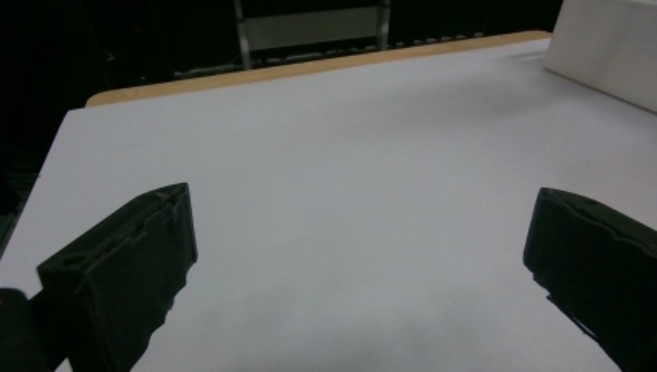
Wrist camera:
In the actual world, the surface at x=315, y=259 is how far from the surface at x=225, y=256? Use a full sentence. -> The Euclidean distance from the surface at x=315, y=259 to the surface at x=225, y=256 measures 55 millimetres.
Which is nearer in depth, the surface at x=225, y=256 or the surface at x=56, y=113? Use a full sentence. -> Out of the surface at x=225, y=256 and the surface at x=56, y=113, closest to the camera is the surface at x=225, y=256.
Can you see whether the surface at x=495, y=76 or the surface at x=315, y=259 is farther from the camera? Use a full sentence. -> Out of the surface at x=495, y=76 and the surface at x=315, y=259, the one further from the camera is the surface at x=495, y=76.
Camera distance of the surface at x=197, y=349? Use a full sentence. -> The range from the camera to the surface at x=197, y=349 is 160 millimetres.
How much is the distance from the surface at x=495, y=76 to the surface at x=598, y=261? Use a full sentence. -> The distance of the surface at x=495, y=76 from the surface at x=598, y=261 is about 416 millimetres.
